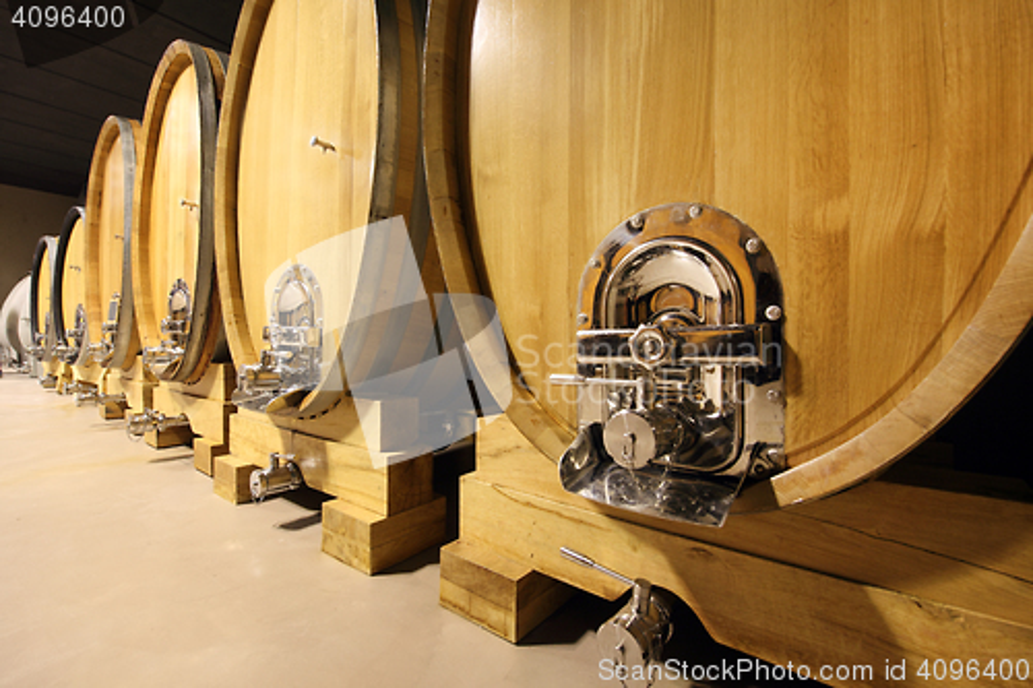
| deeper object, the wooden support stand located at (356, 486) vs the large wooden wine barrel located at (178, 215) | the large wooden wine barrel |
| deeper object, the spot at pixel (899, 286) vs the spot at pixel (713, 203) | the spot at pixel (713, 203) |
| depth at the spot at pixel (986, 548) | 109.9 cm |
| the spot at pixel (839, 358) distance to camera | 108.9 cm |
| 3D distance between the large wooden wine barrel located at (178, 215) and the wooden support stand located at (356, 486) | 248.1 cm |
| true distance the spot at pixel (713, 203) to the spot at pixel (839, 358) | 40.2 cm |
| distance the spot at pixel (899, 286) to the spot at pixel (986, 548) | 55.0 cm |
